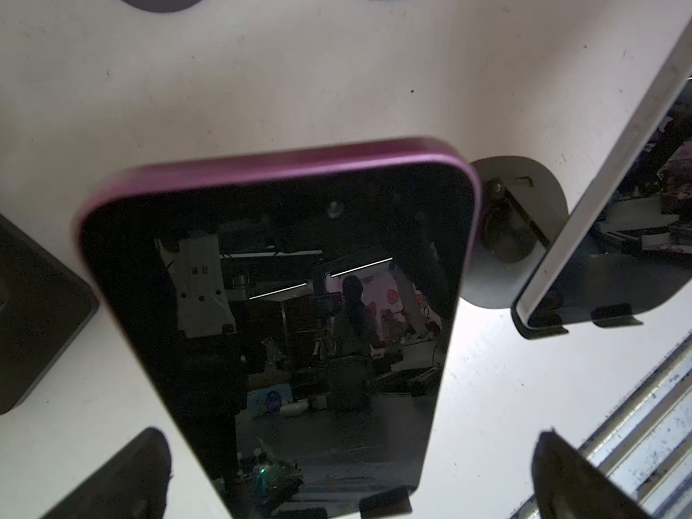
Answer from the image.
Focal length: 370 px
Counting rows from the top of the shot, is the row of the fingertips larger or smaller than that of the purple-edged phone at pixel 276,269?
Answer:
larger
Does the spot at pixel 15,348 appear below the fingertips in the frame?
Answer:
no
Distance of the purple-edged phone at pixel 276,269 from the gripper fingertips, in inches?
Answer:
~2.1 in
